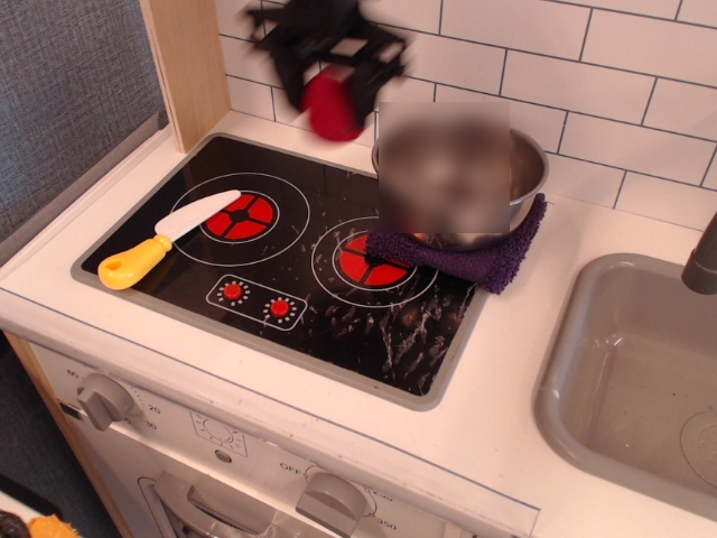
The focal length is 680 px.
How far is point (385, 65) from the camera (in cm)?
39.9
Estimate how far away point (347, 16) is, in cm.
38.9
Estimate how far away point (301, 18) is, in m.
0.387
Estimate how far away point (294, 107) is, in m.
0.442
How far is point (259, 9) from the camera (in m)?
0.407
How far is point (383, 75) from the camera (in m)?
0.405
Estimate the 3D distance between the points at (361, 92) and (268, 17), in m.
0.070
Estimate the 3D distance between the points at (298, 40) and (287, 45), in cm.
1.0
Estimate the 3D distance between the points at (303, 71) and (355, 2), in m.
0.059
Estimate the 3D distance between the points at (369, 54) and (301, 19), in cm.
4.3
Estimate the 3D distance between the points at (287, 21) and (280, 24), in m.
0.004
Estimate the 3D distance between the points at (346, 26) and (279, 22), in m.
0.040
